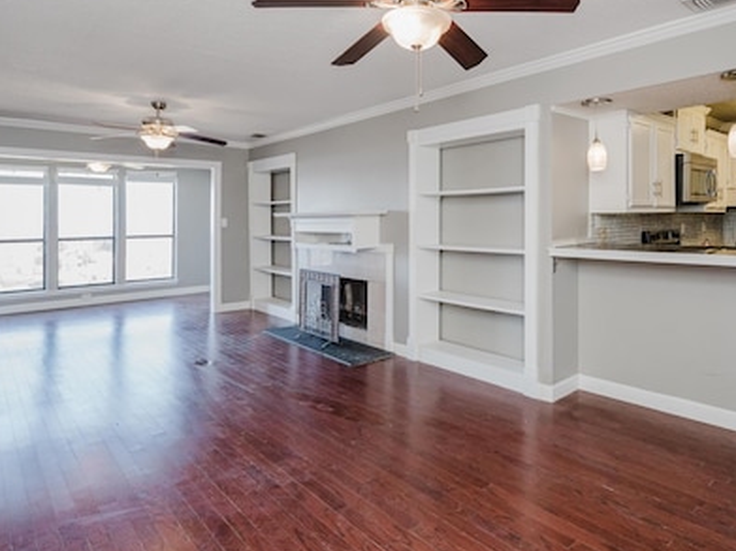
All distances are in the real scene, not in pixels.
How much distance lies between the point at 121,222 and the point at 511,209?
24.9 feet

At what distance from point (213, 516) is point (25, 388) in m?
3.02

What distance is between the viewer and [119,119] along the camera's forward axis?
6338 mm

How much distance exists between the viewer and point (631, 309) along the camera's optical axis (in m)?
3.77

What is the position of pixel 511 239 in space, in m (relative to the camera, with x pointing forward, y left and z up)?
(4.53, -1.33, 0.33)

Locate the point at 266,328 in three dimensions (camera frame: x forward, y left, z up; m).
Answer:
(6.96, 1.27, -0.68)

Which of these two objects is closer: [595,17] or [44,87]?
[595,17]

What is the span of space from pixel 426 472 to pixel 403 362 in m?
2.24

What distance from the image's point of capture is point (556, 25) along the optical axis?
2.98m

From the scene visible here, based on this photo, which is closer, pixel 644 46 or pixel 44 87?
pixel 644 46

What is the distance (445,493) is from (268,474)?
1.01 m

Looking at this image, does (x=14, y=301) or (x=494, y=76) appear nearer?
(x=494, y=76)

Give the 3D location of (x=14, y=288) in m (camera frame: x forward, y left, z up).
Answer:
(8.99, 5.54, -0.18)

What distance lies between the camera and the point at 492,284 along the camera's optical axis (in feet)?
15.6

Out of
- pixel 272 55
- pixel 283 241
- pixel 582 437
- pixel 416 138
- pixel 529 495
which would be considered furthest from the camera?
pixel 283 241

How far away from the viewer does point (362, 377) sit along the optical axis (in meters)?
4.73

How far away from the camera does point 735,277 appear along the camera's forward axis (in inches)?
124

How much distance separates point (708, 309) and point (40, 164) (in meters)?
9.47

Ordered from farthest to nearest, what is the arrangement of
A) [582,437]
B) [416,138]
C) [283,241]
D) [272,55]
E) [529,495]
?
[283,241] > [416,138] > [272,55] > [582,437] > [529,495]

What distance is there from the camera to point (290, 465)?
10.2ft

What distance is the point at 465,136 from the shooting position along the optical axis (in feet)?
14.5

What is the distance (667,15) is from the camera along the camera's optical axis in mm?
2765

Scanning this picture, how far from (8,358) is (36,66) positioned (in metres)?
3.13
